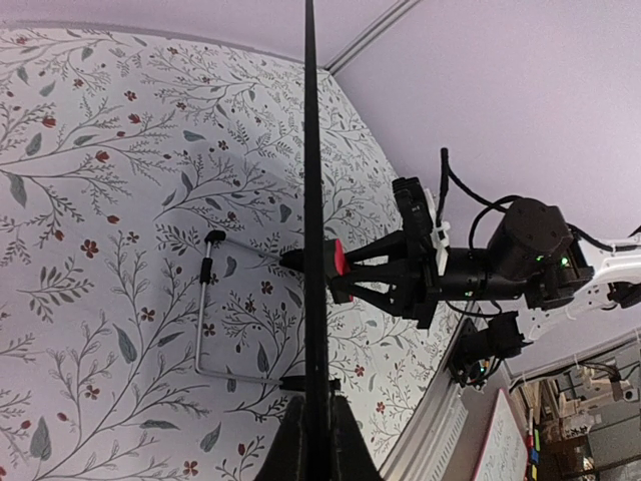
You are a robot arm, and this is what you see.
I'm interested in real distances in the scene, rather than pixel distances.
The estimated distance from the point at [257, 105] to the point at [472, 93] is 20.4 inches.
The actual distance between the point at [219, 107] and the point at [432, 257] is close to 14.4 inches.
The distance between the lens and the point at [212, 69] is 19.7 inches.
The z-distance from the camera to the point at [93, 446] is 7.3 inches.
Looking through the camera, the point at [472, 93] is about 28.1 inches away.
A straight line from the point at [93, 446] to the point at [212, 69] would be 21.0 inches long.
